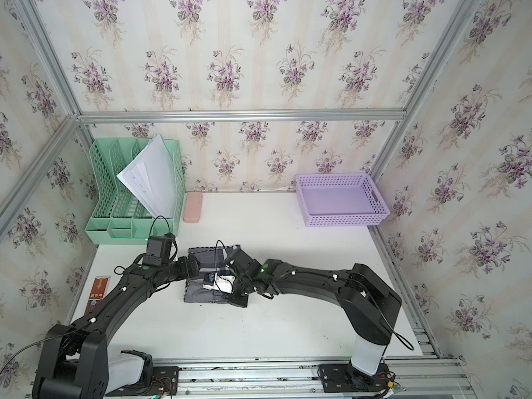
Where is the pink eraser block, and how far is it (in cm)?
(193, 205), 119.1 cm
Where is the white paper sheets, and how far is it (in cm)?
(151, 176), 96.6 cm
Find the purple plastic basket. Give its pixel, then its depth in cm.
(350, 198), 119.8 cm
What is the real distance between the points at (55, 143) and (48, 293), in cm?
47.3
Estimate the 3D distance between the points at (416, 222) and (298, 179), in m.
0.477
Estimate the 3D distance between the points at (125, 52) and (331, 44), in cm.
64.6
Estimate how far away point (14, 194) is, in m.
0.680
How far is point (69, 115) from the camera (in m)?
0.927
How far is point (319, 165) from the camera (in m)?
1.182
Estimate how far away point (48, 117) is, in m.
0.832
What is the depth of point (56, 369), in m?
0.426
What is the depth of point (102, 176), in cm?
110.2
